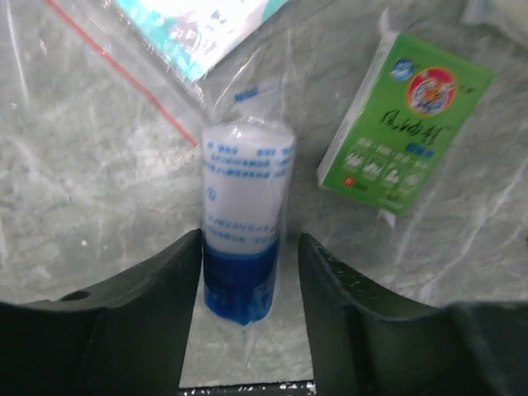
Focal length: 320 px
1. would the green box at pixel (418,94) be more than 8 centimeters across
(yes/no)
No.
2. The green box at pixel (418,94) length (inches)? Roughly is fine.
Approximately 2 inches.
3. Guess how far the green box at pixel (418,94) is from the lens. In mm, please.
Approximately 104 millimeters.
